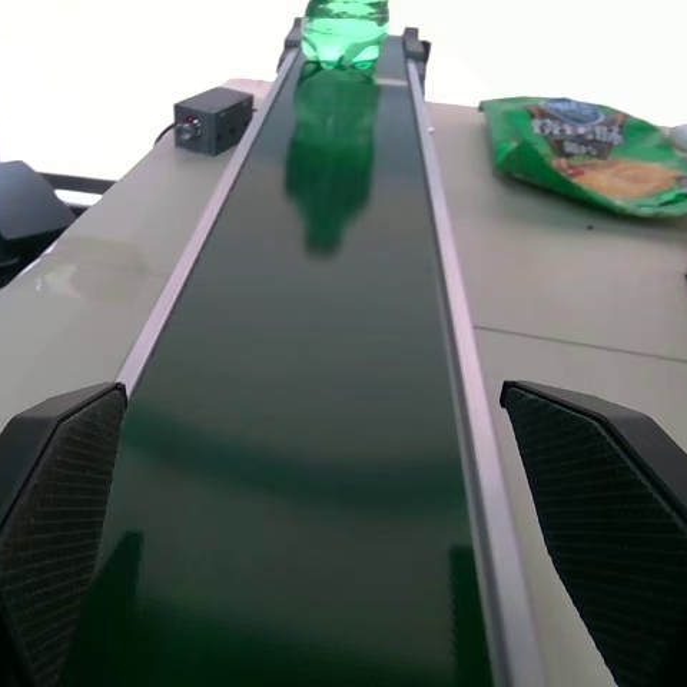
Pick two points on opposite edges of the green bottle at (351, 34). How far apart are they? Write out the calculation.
Physical size: about 5.9 cm
Opposite edges: (302, 34), (385, 34)
Size in pixels = 385 - 302 = 83 px
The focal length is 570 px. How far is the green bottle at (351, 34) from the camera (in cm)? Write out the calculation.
Depth = focal length * physical size / size in pixels = 570 * 5.9 / 83 = 40.5 cm
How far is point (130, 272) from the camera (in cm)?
31.3
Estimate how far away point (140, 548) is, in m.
0.100
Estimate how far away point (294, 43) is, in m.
0.458
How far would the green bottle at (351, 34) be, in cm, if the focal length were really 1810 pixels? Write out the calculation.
Depth = focal length * physical size / size in pixels = 1810 * 5.9 / 83 = 128.7 cm
